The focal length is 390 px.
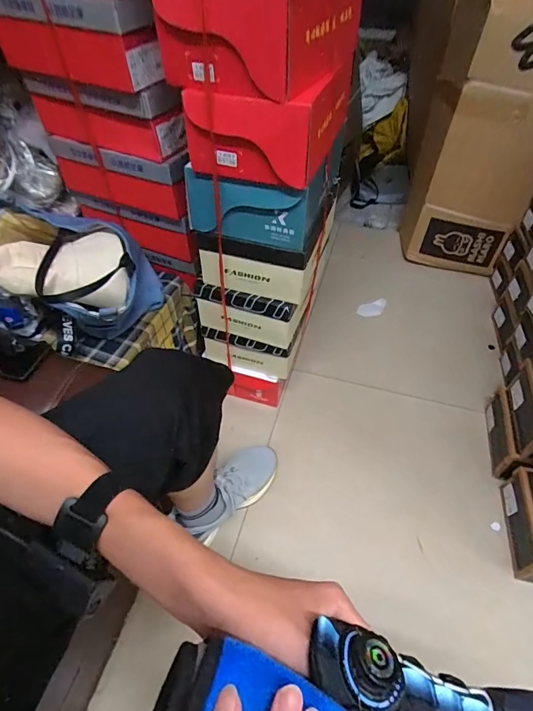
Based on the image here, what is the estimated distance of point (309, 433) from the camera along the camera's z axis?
98.1 cm

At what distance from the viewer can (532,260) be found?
1033 millimetres

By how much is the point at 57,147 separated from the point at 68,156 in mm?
32

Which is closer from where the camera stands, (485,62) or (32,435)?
(32,435)

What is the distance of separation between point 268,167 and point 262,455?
1.928 feet

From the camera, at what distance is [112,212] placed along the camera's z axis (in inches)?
35.17

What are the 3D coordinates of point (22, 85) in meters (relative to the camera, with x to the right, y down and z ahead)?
(-0.479, -0.530, 0.768)

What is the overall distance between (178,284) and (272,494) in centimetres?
51.1

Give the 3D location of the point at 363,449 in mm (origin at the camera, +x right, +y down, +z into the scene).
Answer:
(235, 228, 952)

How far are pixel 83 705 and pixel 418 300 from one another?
4.297 ft

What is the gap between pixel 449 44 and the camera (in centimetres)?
120.4

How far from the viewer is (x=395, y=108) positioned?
163.0cm

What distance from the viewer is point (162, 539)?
26.9 centimetres

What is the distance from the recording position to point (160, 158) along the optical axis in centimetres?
75.5

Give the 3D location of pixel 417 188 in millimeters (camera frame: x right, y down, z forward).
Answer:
(595, -657, 1546)

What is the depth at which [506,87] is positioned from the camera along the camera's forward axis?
0.99m

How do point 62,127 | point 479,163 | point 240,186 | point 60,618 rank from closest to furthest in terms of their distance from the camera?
point 60,618 → point 240,186 → point 62,127 → point 479,163

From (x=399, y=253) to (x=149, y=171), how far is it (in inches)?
37.55

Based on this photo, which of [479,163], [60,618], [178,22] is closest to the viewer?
[60,618]

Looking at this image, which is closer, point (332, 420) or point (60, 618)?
point (60, 618)

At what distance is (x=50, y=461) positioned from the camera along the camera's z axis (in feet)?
0.96

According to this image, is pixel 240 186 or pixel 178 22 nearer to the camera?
pixel 178 22

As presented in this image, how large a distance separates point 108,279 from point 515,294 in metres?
1.07
